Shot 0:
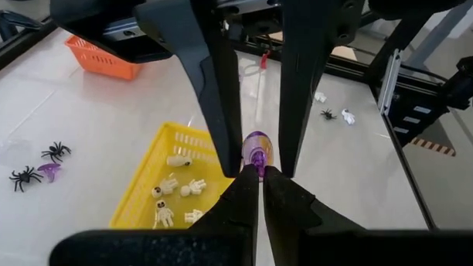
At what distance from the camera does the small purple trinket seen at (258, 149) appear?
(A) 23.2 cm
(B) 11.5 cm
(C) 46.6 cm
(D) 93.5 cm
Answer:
B
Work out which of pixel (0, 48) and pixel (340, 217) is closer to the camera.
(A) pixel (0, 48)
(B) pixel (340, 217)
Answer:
B
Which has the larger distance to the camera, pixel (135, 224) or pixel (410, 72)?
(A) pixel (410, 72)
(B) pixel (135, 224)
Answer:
A
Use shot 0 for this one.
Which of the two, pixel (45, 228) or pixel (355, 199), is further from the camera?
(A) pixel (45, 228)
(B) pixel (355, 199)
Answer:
B
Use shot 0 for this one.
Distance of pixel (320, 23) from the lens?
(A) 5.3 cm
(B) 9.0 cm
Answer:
B
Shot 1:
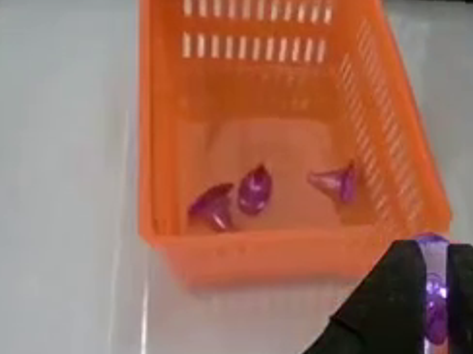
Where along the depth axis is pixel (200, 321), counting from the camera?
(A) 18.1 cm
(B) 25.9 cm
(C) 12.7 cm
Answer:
B
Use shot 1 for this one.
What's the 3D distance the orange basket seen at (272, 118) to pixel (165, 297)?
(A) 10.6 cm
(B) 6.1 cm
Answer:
A
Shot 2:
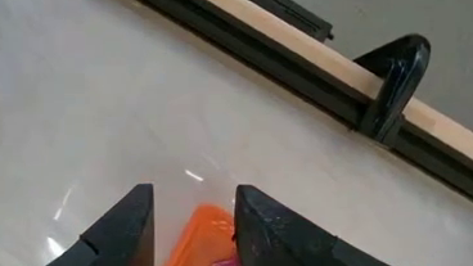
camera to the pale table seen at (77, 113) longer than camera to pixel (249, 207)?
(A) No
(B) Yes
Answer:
B
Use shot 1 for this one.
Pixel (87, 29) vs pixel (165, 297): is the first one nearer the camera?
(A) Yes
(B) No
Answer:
B
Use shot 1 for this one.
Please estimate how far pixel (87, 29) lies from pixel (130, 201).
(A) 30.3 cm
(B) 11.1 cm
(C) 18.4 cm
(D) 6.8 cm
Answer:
B
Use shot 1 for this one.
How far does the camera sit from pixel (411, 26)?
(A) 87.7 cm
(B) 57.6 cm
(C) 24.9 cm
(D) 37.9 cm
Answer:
D
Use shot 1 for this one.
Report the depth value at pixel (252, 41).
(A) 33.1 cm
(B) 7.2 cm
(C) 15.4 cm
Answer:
A
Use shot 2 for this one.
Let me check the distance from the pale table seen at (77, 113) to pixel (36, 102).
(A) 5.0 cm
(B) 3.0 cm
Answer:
B
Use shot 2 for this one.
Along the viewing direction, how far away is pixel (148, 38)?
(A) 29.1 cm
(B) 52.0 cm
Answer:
A
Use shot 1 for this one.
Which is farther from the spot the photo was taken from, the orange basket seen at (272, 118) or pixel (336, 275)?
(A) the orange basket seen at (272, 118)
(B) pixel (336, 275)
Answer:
A
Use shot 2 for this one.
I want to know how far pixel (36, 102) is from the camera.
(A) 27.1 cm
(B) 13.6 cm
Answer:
A
